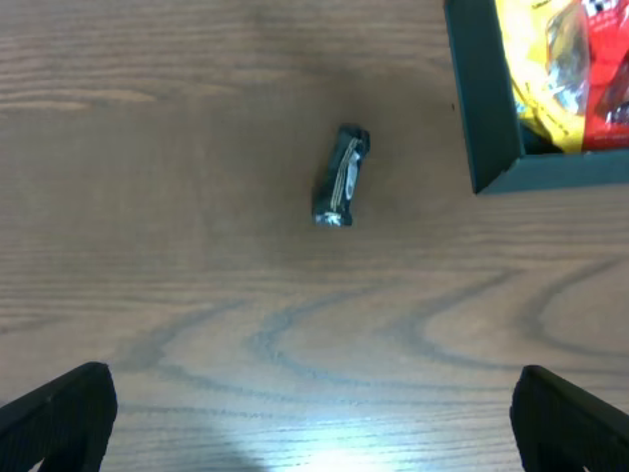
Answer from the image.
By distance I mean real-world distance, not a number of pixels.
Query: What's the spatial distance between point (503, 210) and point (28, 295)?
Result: Approximately 38.8 cm.
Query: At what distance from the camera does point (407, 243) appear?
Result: Approximately 34.7 cm.
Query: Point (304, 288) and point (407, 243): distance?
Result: Approximately 8.9 cm.
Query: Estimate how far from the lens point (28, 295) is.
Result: Approximately 34.2 cm.
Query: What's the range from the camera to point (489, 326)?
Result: Approximately 33.4 cm.
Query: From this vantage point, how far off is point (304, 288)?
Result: Approximately 34.1 cm.
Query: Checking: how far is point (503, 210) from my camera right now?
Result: Approximately 35.1 cm.
